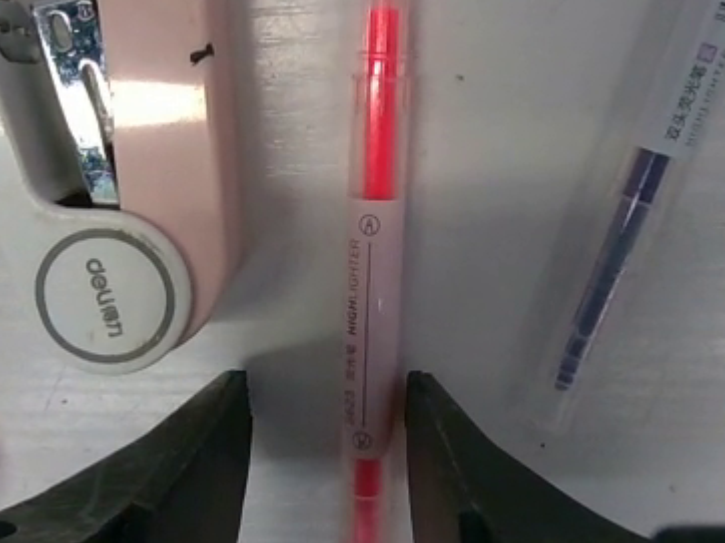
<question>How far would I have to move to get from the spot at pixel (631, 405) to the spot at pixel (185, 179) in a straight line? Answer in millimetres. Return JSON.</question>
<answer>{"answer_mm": 92}</answer>
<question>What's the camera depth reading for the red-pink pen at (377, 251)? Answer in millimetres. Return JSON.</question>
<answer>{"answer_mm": 137}</answer>
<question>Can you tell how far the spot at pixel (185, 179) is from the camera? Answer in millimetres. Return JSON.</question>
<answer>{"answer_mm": 117}</answer>
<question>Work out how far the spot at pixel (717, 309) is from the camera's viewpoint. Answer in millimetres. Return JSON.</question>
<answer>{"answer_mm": 143}</answer>
